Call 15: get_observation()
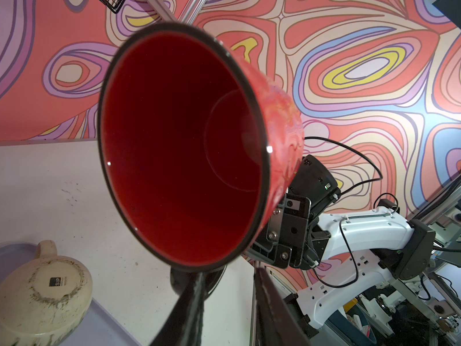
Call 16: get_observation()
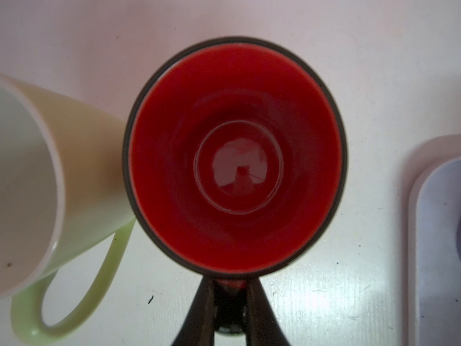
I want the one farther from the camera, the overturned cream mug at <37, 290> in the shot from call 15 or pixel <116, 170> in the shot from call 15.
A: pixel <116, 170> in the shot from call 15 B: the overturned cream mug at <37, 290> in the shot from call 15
B

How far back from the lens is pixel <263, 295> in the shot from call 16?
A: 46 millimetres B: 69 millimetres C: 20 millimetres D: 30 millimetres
B

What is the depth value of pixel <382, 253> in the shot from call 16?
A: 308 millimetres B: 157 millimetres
B

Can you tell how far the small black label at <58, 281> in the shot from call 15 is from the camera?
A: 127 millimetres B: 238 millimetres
B

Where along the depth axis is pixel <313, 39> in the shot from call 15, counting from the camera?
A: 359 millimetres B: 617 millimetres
B

